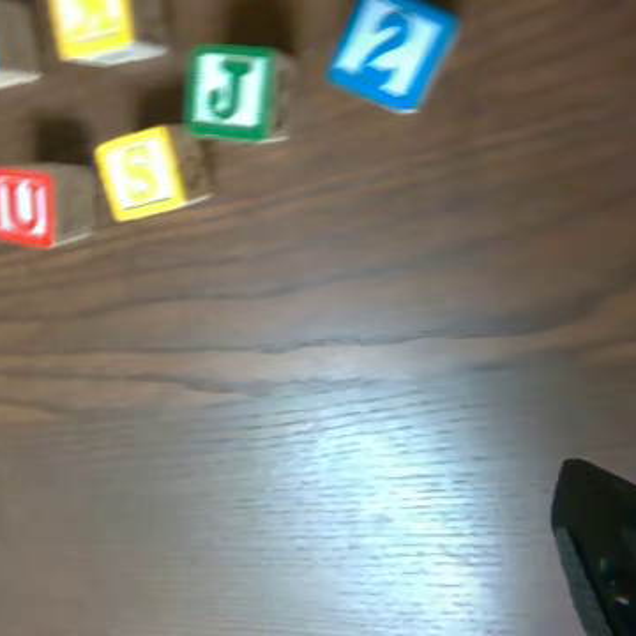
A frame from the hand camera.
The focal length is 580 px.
Distance from the claw tips to the green cube at x=241, y=76 is estimated at 15.1cm.
